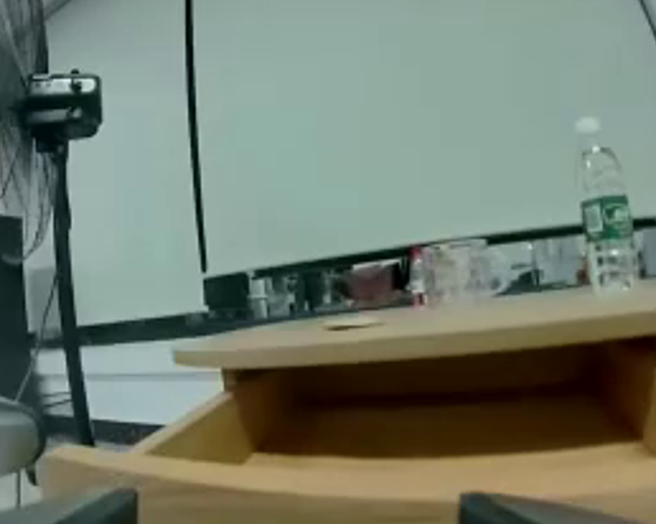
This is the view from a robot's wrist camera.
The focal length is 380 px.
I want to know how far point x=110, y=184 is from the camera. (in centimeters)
163.9 centimeters
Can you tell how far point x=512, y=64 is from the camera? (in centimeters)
118.9 centimeters
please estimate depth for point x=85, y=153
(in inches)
67.5 inches
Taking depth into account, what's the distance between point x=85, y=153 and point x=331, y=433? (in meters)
1.970 meters
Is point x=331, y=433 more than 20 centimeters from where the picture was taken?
Yep
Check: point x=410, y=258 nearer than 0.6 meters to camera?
Nope
